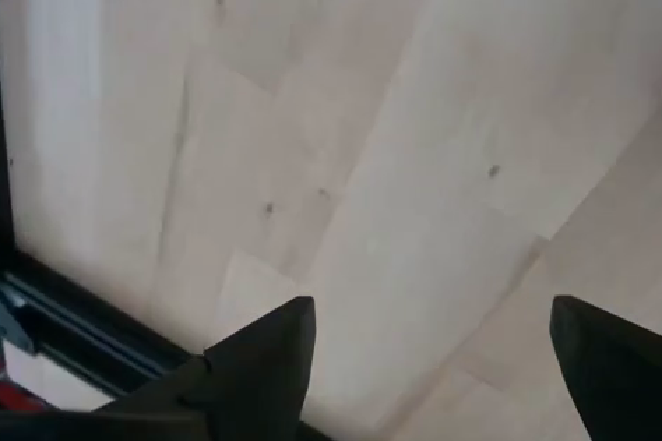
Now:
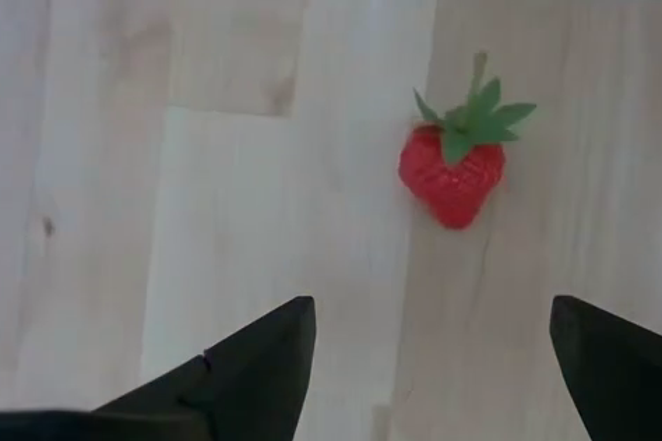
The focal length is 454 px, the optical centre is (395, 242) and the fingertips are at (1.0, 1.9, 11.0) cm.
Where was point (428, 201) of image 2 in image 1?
out of view
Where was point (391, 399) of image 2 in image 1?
[554, 237]
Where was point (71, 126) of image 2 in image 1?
out of view
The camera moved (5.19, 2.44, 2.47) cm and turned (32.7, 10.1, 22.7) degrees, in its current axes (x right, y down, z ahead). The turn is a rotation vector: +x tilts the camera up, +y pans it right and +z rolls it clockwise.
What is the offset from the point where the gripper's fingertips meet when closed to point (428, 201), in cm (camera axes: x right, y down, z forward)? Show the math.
In image 1: out of view, so can't triangulate
Depth ≈ 14.1 cm
Right of the camera = (x − centre x) × depth / focal length = (428 − 395) × 14.1 / 454 = 1.0 cm
Down from the camera = (y − centre y) × depth / focal length = (201 − 242) × 14.1 / 454 = -1.3 cm
From the fingertips = (right, down, depth) − fingertips = (1.0, -1.3, 14.1) − (1.0, 1.9, 11.0) = (0.0, -3.2, 3.1) cm
Between the fingers? no
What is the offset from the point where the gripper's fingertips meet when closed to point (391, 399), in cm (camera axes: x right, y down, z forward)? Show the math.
In image 1: (554, 237)
Lens distortion: small
With the camera's turn undone = (554, 237) rotated by (-32.7, -10.1, -22.7) degrees = (522, 456)
Parallax in x = 522 − 391 = 131 px
Pixels from centre = 522 − 395 = 127 px
Depth = (focal length × move right − pixels from centre × move ahead) / parallax = (454 × 5.19 − 127 × 2.47) / 131 = (2356.26 − 313.69) / 131 = 2042.57 / 131 = 15.6 cm
Right of the camera = (x − centre x) × depth / focal length = (391 − 395) × 15.6 / 454 = -0.1 cm
Down from the camera = (y − centre y) × depth / focal length = (399 − 242) × 15.6 / 454 = 5.4 cm
From the fingertips = (right, down, depth) − fingertips = (-0.1, 5.4, 15.6) − (1.0, 1.9, 11.0) = (-1.1, 3.5, 4.6) cm
Between the fingers? no
